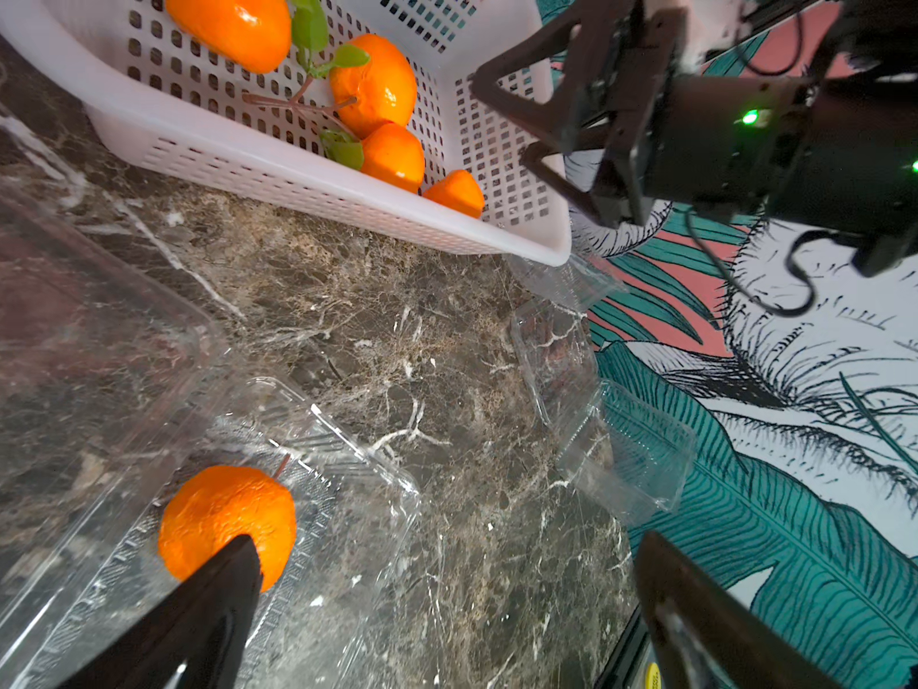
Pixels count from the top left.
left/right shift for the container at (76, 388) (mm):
left 167
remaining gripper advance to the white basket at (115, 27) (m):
0.186
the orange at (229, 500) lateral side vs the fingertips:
left
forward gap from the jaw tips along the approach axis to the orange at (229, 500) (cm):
6.0
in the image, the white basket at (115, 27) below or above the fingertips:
above
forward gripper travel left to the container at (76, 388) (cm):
8.4
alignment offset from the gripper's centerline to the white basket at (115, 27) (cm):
left 17.2, up 13.1
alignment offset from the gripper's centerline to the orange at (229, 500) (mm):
left 95, down 51
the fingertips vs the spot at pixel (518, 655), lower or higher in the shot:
higher
